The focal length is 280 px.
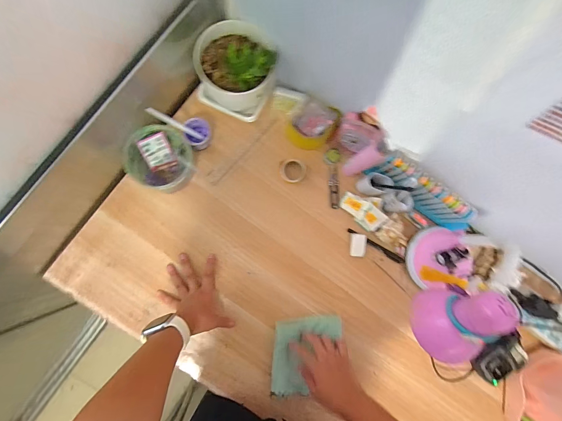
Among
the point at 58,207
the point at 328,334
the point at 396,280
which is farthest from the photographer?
the point at 396,280

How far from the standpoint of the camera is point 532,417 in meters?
0.614

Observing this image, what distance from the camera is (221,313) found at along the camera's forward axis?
22.22 inches

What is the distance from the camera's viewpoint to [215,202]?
0.588 metres

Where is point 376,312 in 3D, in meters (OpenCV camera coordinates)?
(0.205, 0.221, 0.612)

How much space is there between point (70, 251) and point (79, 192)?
13.7 centimetres

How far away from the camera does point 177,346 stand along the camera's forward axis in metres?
0.416

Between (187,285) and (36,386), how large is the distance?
1019mm

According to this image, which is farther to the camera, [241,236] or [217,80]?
[241,236]

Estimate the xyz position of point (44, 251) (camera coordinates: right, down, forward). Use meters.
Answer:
(-0.436, 0.076, 0.524)

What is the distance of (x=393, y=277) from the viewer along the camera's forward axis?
619 millimetres

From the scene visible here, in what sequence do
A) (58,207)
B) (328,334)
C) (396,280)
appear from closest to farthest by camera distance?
(58,207)
(328,334)
(396,280)

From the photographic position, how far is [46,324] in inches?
39.88

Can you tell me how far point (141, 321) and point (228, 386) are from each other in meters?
0.214

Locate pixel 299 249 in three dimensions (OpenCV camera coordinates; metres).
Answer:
(0.039, 0.084, 0.607)

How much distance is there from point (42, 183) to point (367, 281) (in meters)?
0.595

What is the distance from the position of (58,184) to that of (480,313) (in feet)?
2.053

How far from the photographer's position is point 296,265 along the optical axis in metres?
0.607

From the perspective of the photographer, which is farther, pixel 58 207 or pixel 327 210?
pixel 327 210

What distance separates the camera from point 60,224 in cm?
51.6

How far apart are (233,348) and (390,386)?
342 mm

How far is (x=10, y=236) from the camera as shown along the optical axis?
412 millimetres
